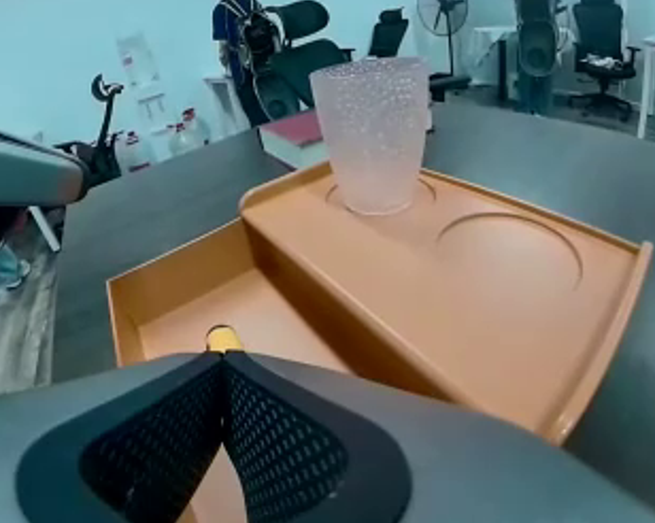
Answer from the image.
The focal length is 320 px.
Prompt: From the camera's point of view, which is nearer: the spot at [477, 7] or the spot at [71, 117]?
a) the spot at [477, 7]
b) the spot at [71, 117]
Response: b) the spot at [71, 117]

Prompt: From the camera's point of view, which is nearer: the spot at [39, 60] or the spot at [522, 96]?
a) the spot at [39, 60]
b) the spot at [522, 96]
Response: a) the spot at [39, 60]

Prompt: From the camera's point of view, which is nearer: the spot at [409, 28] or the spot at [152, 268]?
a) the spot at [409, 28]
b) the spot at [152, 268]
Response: b) the spot at [152, 268]

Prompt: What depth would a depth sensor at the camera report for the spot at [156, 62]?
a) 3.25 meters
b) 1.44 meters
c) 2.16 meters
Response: c) 2.16 meters

